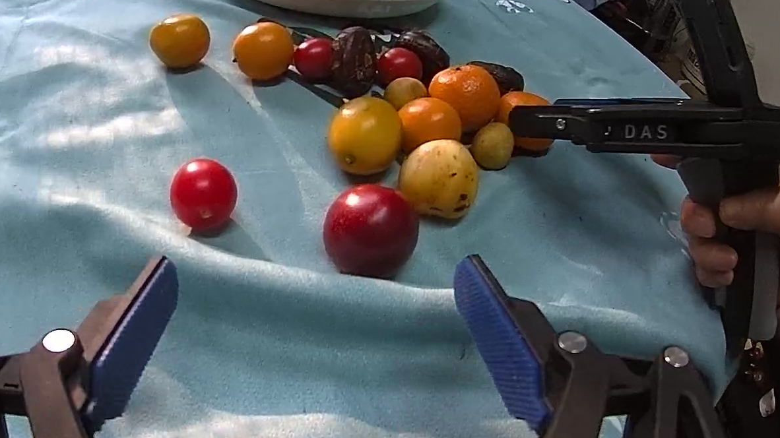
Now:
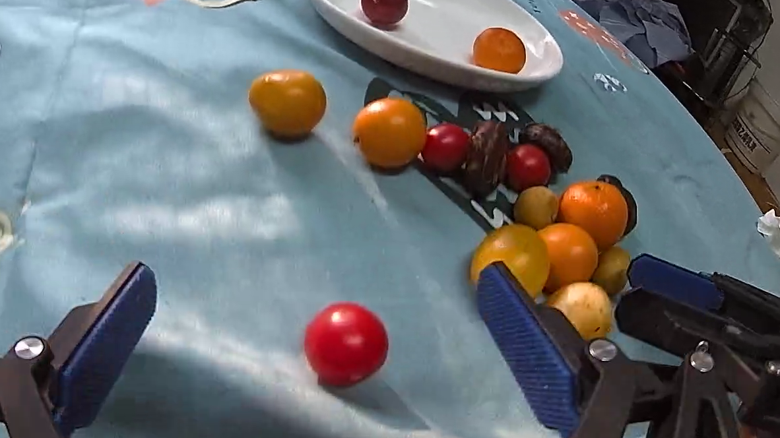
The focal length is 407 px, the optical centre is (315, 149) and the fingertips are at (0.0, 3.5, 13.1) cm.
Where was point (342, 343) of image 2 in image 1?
[194, 187]
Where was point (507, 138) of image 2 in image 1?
[368, 40]
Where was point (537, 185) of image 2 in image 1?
[403, 76]
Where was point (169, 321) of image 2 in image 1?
[77, 197]
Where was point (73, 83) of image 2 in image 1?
[19, 56]
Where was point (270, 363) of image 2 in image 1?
[148, 219]
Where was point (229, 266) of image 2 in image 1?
[125, 156]
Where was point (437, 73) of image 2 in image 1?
[322, 7]
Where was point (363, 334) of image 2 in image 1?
[211, 179]
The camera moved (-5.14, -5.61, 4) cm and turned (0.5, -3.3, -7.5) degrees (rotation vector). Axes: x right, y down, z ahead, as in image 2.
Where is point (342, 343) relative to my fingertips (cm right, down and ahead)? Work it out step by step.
In image 1: (194, 187)
Lens distortion: too large to triangulate
Estimated depth ≈ 12.4 cm
Right of the camera ≈ 0.9 cm
Down from the camera ≈ 6.5 cm
Offset = (right, down, depth) - fingertips = (0.9, 6.5, 12.4) - (0.0, 3.5, 13.1) = (0.9, 3.0, -0.7) cm
Between the fingers? no
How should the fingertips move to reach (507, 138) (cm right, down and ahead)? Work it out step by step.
In image 1: (368, 40)
Lens distortion: too large to triangulate
Estimated depth ≈ 21.4 cm
Right of the camera ≈ 11.0 cm
Down from the camera ≈ -0.6 cm
Offset = (right, down, depth) - fingertips = (11.0, -0.6, 21.4) - (0.0, 3.5, 13.1) = (11.0, -4.1, 8.3) cm
Between the fingers? no
